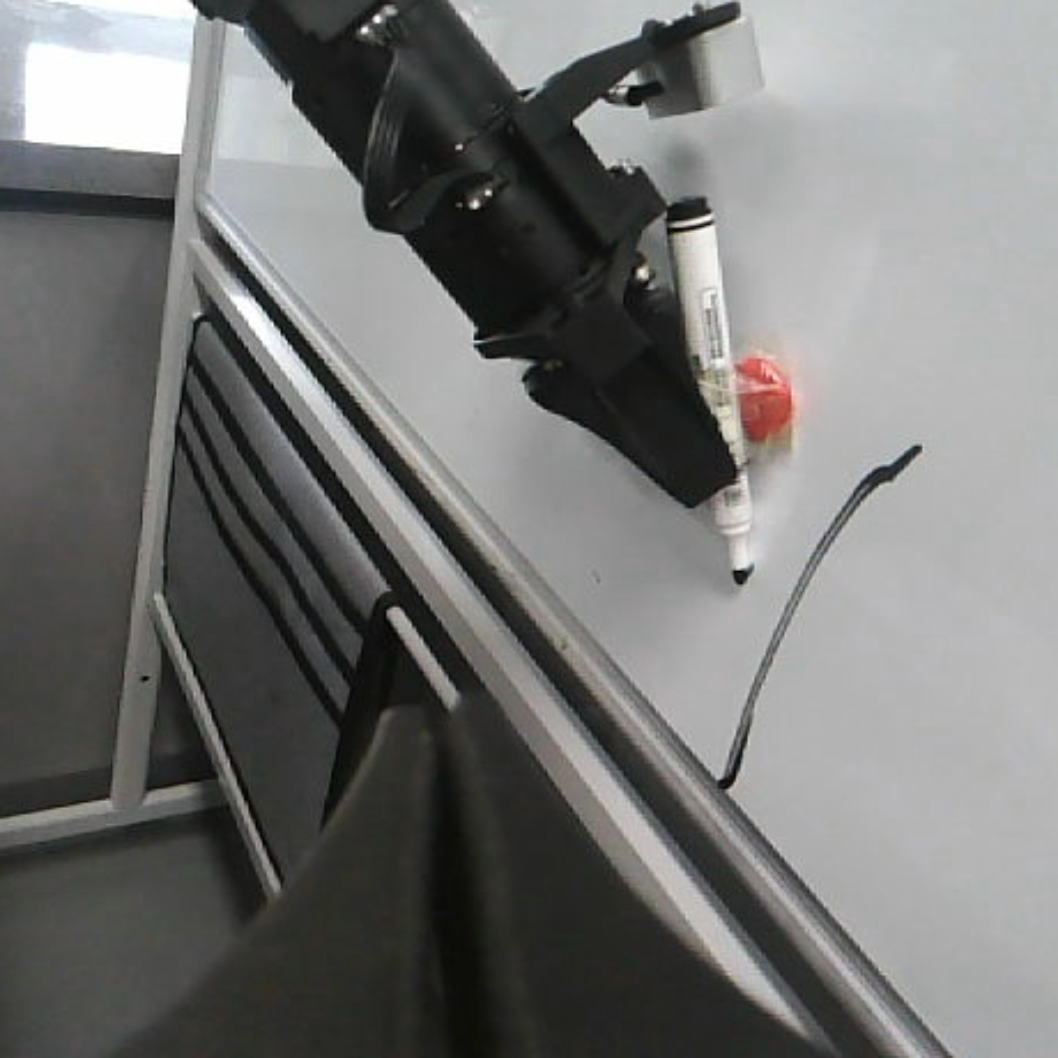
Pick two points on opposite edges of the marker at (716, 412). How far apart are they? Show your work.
Real size ≈ 13.5 cm
Opposite edges: (687, 201), (741, 584)
Size in pixels = sqrt((741 - 687)^2 + (584 - 201)^2) = 387 px
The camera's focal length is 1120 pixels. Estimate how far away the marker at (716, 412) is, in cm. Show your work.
Distance from the camera = focal length * real size / size in pixels = 1120 * 13.5 / 387 = 39.1 cm
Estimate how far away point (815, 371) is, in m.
0.37
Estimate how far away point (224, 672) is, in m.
0.95
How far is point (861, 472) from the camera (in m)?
0.36
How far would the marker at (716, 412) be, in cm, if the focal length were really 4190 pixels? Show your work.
Distance from the camera = focal length * real size / size in pixels = 4190 * 13.5 / 387 = 146.2 cm
